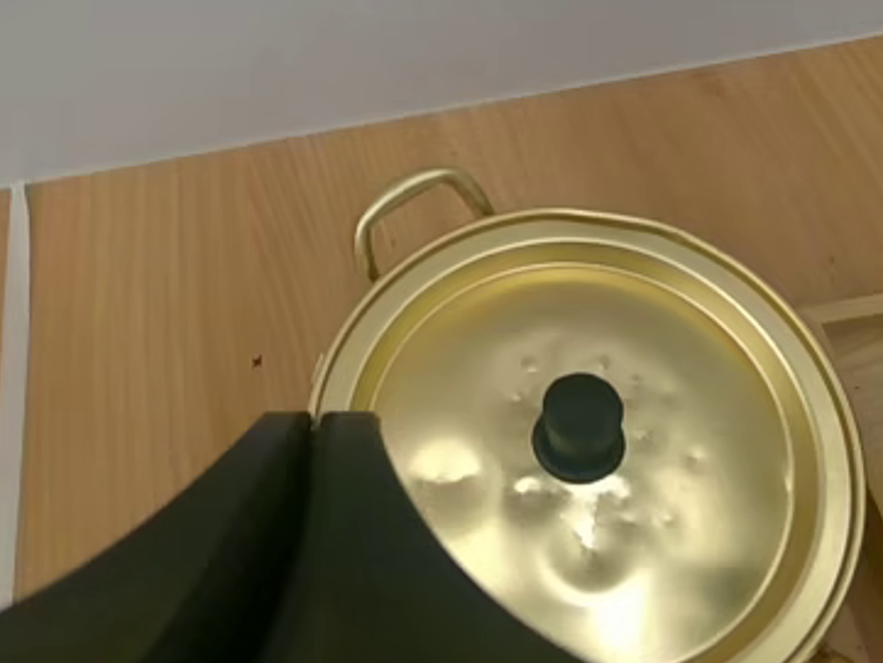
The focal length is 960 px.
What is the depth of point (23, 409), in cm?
39.4
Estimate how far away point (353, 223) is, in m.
0.434
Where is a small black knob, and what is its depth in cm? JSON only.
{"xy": [580, 441], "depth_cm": 26.7}
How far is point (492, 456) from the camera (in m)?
0.293
